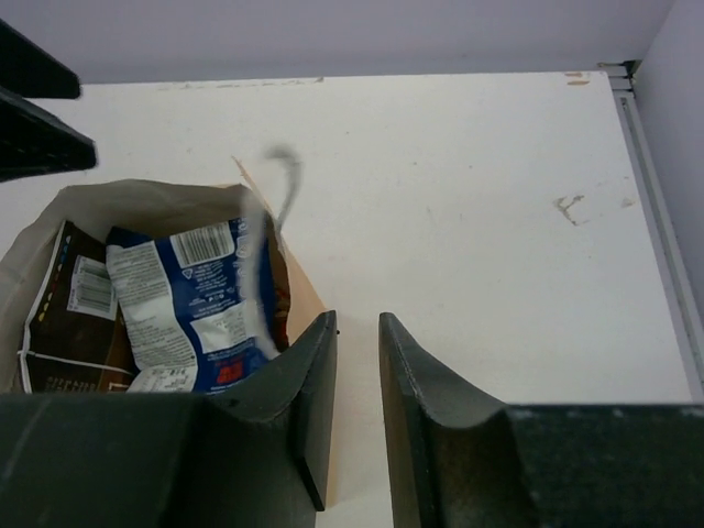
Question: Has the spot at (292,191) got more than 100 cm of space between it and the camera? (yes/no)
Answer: no

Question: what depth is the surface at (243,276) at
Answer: Estimated at 28.9 cm.

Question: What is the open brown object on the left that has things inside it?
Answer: A paper bag

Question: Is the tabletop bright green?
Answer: No, the tabletop is white.

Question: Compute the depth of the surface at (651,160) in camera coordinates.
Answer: Around 58.5 cm.

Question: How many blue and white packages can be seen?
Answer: There is one blue and white package.

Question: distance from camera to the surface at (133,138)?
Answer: Roughly 68.4 cm from the viewpoint.

